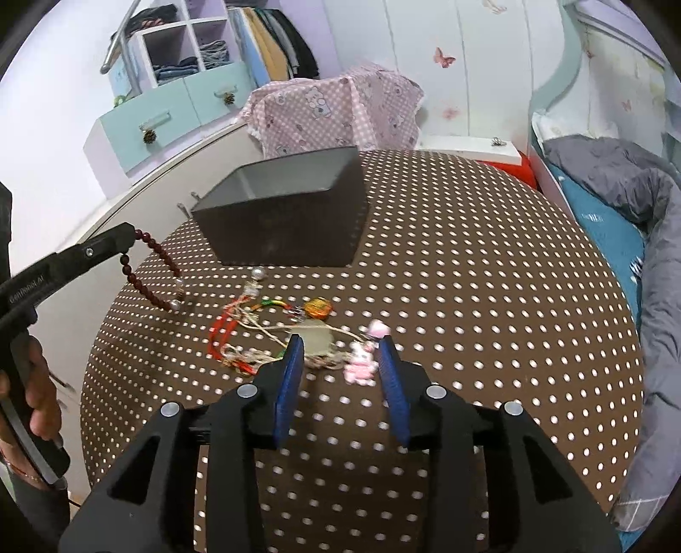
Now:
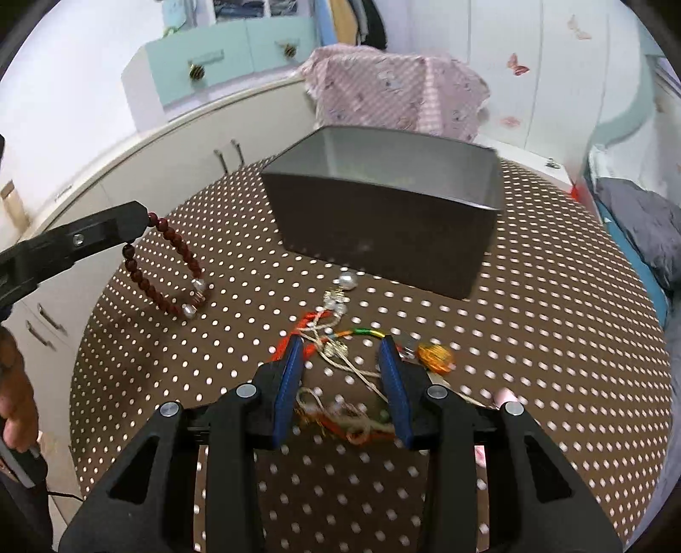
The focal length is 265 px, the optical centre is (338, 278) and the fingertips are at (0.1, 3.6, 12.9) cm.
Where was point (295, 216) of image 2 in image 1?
[224, 238]
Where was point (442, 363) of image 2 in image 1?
[319, 310]
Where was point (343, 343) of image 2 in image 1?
[255, 314]
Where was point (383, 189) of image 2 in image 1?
[274, 198]
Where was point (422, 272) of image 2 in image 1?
[313, 255]
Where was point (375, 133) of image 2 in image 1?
[286, 159]
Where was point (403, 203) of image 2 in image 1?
[289, 205]
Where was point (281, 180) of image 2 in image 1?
[207, 214]
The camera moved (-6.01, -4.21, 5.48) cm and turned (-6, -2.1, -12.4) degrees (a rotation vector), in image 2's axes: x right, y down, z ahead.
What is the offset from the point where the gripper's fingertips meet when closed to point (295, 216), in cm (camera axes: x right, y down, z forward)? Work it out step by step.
Same point in image 1: (224, 238)
Lens distortion: too large to triangulate
Depth by eye ≈ 16.6 cm
Right of the camera ≈ -2.8 cm
Down from the camera ≈ -4.0 cm
From the fingertips = (right, down, depth) - fingertips = (-2.8, -4.0, 16.6) - (0.1, 3.6, 12.9) = (-2.9, -7.6, 3.7) cm
Is that point where the fingertips would close? no
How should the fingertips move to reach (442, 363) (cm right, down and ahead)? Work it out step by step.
Same point in image 1: (319, 310)
Lens distortion: too large to triangulate
Depth by eye ≈ 12.1 cm
Right of the camera ≈ 5.2 cm
Down from the camera ≈ 4.3 cm
From the fingertips = (right, down, depth) - fingertips = (5.2, 4.3, 12.1) - (0.1, 3.6, 12.9) = (5.1, 0.7, -0.8) cm
Is that point where the fingertips would close? no
